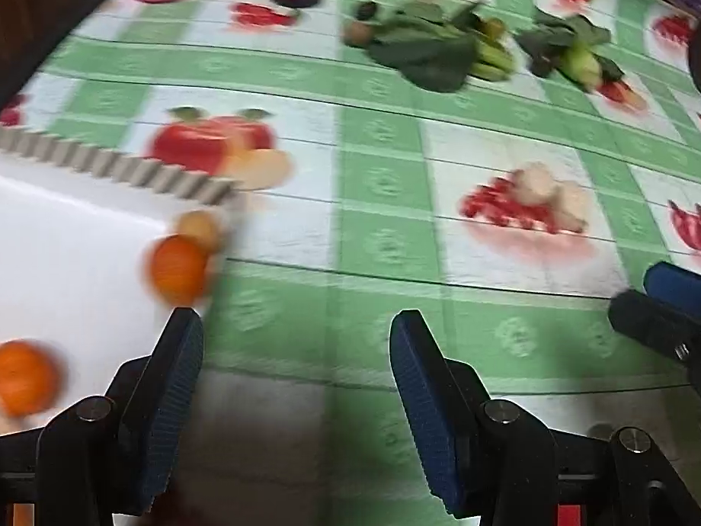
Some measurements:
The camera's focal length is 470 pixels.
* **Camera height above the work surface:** 19.1 cm
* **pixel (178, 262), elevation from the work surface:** 3.1 cm
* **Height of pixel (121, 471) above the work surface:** 10.7 cm
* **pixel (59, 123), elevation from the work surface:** 0.0 cm
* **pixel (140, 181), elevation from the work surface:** 2.8 cm
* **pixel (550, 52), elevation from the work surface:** 2.3 cm
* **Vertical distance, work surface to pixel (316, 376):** 0.0 cm
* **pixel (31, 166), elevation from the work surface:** 2.4 cm
